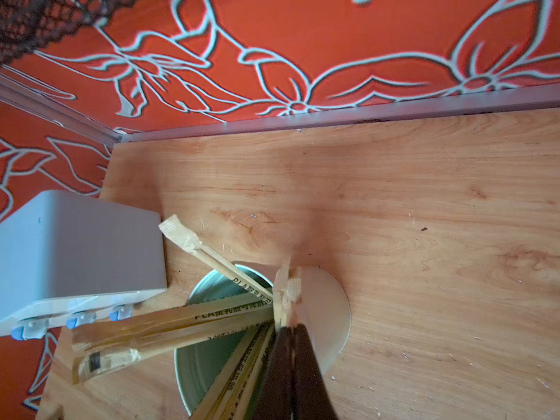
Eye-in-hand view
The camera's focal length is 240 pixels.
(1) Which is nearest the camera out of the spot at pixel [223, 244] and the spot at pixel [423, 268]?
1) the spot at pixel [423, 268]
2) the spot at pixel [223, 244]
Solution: 1
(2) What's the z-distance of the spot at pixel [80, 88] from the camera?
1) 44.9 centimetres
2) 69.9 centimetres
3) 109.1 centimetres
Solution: 1
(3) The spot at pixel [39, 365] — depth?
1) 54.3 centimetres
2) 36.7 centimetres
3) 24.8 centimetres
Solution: 1
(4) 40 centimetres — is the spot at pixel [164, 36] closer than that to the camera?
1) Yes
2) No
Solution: 1
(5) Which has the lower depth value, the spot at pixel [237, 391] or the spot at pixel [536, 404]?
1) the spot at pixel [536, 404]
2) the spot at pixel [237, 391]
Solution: 2
